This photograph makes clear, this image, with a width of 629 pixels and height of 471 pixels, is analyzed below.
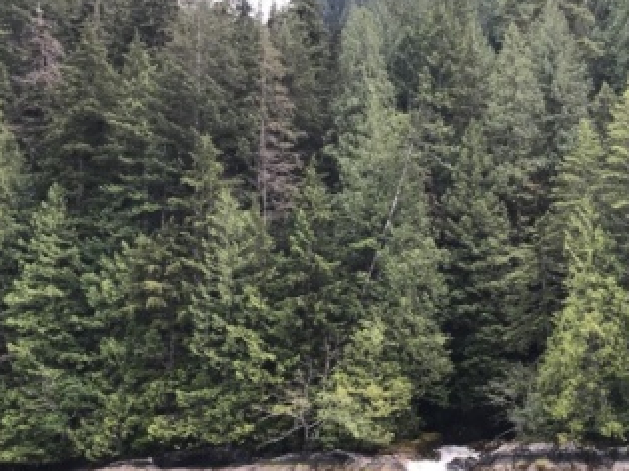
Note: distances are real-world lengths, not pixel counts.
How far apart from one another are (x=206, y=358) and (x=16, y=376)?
437 inches

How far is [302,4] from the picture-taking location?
247ft

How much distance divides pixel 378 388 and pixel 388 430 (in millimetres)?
2341

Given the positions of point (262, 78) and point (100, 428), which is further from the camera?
point (262, 78)

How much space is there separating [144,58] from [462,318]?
29.2m

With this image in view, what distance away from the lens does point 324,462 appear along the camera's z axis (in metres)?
42.7

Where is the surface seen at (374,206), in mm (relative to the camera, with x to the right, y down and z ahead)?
(3730, -1726, 51159)

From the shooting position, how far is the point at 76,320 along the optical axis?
161 ft

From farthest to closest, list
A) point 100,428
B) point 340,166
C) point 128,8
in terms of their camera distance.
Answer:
point 128,8 > point 340,166 > point 100,428

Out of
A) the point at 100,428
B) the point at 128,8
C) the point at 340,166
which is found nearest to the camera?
the point at 100,428

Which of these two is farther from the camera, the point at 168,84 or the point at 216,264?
the point at 168,84

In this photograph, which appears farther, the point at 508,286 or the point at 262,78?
the point at 262,78

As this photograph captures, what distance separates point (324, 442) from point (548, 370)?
12440mm

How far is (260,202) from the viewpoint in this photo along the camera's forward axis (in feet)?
185

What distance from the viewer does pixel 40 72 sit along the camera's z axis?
63106 millimetres

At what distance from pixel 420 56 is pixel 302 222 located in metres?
24.0

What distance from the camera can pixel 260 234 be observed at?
50.3 meters

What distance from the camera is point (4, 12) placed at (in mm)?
79698

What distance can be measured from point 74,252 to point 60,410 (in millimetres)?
9948

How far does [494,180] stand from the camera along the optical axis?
53954 mm

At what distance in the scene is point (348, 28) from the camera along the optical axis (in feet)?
243

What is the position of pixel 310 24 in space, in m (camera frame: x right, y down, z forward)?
(-0.24, -18.00, 73.83)

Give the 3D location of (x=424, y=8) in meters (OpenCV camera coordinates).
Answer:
(9.59, -19.40, 73.50)
